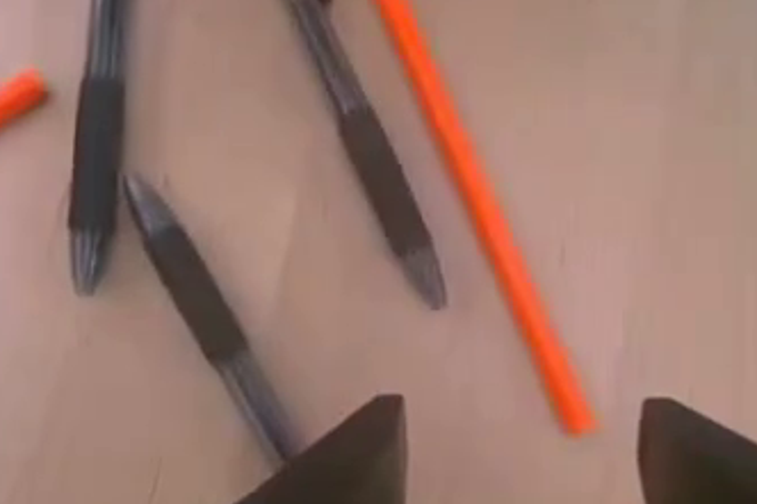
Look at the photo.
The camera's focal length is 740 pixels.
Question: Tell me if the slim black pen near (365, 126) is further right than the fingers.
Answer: No

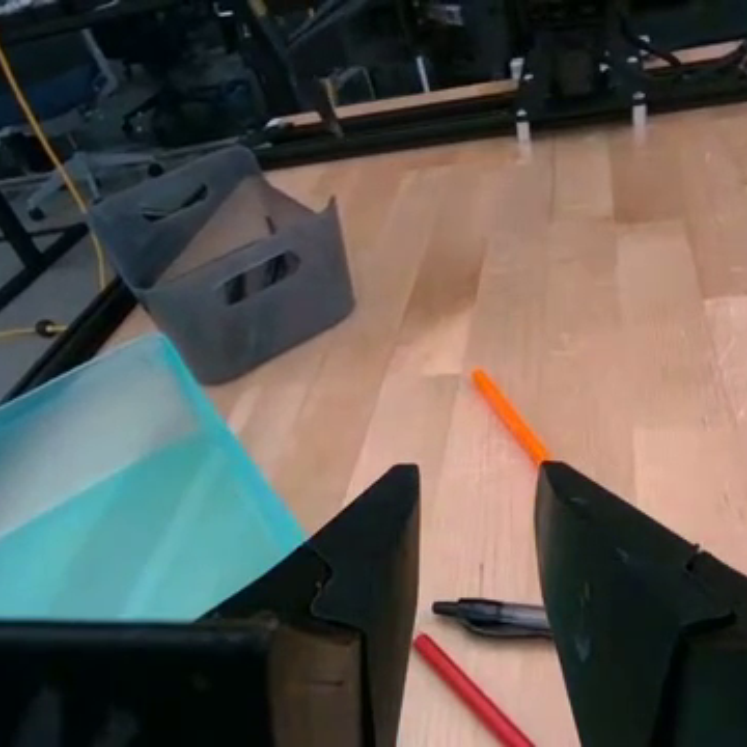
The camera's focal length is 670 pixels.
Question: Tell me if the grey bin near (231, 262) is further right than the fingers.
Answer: No

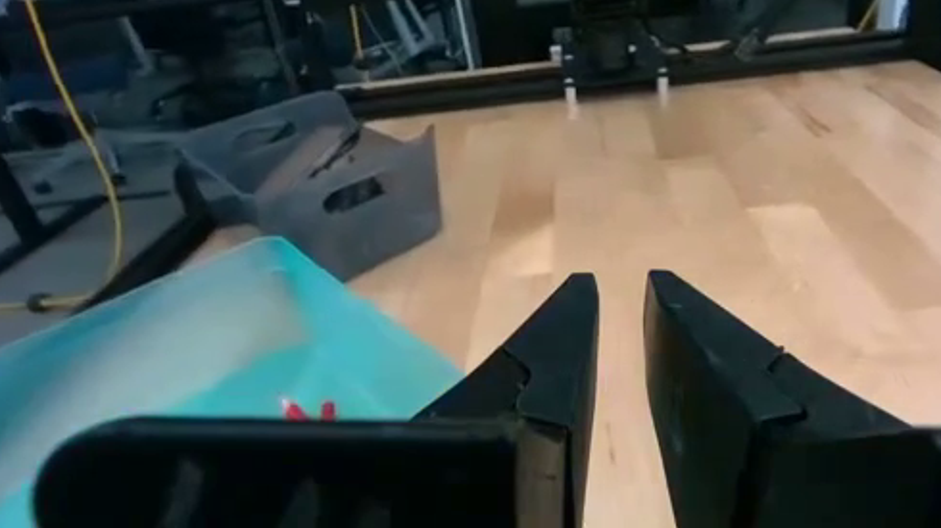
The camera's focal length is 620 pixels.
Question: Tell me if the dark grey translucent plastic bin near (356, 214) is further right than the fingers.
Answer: No

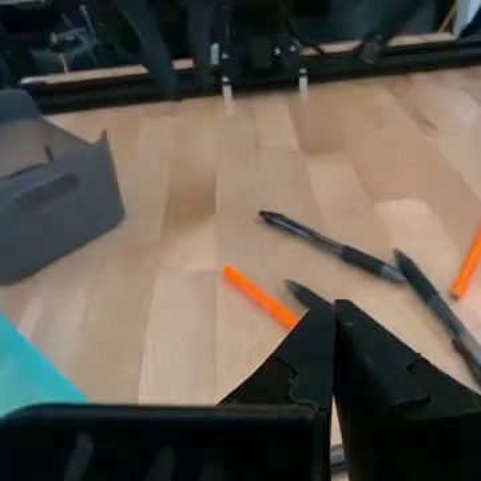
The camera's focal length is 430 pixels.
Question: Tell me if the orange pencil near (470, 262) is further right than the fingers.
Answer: Yes

